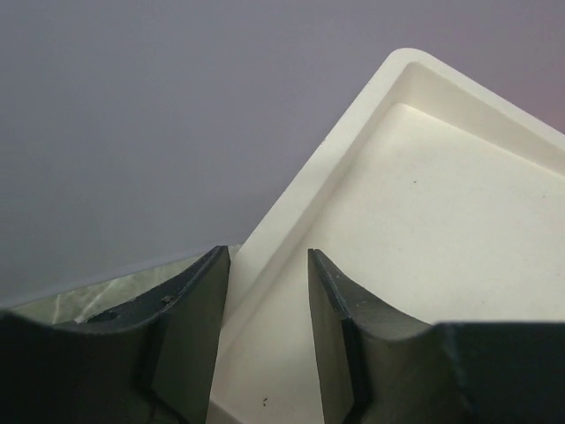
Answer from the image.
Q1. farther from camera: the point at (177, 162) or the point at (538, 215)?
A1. the point at (177, 162)

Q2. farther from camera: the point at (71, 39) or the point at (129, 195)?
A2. the point at (129, 195)

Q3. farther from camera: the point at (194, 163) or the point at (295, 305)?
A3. the point at (194, 163)

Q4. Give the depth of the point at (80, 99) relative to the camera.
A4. about 0.236 m

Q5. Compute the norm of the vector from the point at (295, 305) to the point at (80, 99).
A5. about 0.201 m

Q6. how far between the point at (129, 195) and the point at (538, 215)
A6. about 0.334 m

